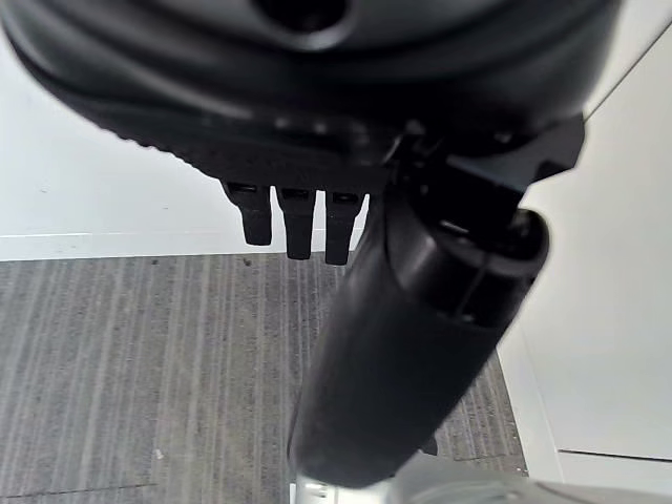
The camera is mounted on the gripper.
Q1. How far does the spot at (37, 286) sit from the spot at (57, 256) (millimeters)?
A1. Around 70 mm, point to point.

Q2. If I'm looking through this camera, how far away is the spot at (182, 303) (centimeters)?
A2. I'd say 66.6 cm.

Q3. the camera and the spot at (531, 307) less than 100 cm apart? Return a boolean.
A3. true

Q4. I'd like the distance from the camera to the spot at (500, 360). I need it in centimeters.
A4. The depth is 66.9 cm.

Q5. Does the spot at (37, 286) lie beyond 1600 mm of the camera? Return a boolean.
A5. false

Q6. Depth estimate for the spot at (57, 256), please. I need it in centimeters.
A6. It's roughly 68.8 cm from the lens.

